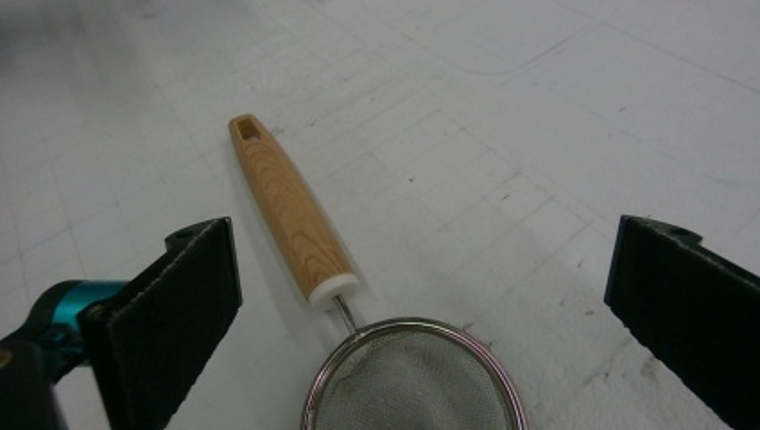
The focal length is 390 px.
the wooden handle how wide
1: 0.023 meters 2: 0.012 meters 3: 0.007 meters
1
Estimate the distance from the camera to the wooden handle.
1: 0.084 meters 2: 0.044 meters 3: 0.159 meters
3
